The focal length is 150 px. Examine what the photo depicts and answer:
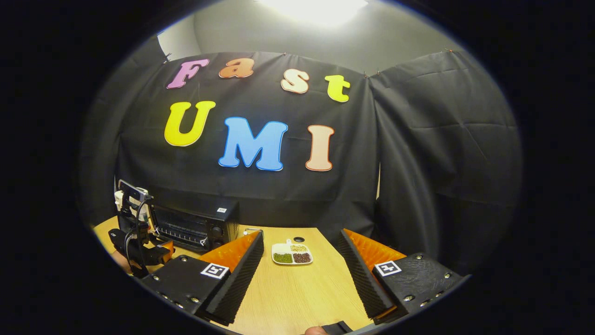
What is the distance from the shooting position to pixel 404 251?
54.0cm

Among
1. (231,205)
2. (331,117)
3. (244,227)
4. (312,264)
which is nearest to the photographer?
(312,264)

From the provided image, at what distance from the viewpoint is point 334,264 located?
0.42 metres

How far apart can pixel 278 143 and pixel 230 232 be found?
53.8 cm

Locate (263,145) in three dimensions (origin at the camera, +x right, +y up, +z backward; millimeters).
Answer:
(-186, 149, -744)

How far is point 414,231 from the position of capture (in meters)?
0.54

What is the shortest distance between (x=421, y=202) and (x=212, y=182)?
108.9 cm

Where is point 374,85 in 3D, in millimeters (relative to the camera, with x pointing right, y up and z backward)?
(624, 797, -926)

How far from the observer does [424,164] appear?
1.913ft

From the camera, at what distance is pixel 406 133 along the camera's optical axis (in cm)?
69.7

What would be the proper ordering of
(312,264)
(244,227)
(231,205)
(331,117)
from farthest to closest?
1. (331,117)
2. (244,227)
3. (231,205)
4. (312,264)

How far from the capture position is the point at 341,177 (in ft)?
2.80

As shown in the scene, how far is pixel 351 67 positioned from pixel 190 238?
1.67 metres

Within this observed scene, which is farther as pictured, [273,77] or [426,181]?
[273,77]

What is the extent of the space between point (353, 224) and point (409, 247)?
0.39m

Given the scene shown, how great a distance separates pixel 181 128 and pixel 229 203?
1.887 ft

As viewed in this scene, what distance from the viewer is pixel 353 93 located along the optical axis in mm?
904

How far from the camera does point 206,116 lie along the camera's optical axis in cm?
66.0

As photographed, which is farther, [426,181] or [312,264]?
[426,181]

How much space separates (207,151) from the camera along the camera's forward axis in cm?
67.3

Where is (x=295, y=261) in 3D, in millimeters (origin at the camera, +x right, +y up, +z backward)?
(-12, -353, -427)

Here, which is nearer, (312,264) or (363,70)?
(312,264)

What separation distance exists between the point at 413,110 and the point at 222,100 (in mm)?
1142
